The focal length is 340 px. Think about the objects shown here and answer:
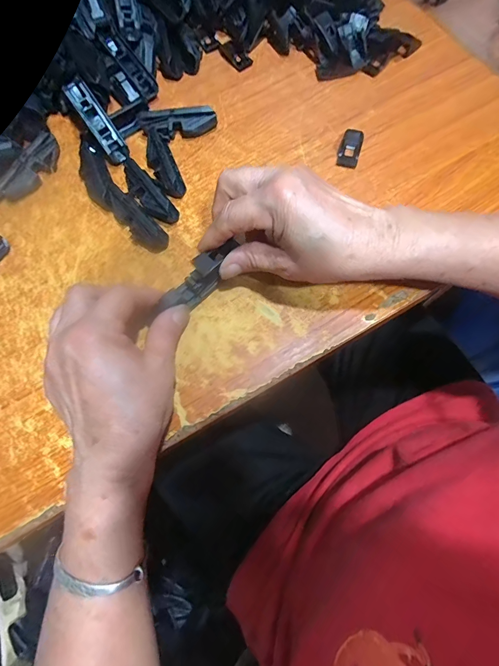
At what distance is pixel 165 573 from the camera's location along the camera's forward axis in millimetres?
550

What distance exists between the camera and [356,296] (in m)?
0.277

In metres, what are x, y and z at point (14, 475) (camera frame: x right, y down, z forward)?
(-0.171, 0.104, 0.246)

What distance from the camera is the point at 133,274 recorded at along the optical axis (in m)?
0.294

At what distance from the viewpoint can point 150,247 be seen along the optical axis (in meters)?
0.297

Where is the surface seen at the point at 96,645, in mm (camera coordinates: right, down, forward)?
(-80, 164, 176)

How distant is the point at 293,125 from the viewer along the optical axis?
1.101 feet

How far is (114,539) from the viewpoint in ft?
0.607

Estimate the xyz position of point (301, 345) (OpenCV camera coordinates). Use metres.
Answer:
(0.040, 0.009, 0.265)

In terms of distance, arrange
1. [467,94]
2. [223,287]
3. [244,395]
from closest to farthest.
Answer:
[244,395], [223,287], [467,94]

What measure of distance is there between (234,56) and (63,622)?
49.8cm

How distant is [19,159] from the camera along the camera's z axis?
1.016ft

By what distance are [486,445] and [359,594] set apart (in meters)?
0.143

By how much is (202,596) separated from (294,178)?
0.645m

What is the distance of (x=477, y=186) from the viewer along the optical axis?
303 mm

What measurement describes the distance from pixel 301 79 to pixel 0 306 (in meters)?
0.369

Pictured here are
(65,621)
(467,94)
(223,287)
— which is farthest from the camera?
(467,94)

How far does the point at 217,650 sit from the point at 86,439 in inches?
21.65

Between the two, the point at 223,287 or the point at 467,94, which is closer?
the point at 223,287

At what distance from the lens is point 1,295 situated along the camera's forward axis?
0.293 metres

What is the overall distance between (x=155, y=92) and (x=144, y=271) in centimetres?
20.5

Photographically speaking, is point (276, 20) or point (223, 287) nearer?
point (223, 287)

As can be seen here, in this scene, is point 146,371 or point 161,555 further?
point 161,555
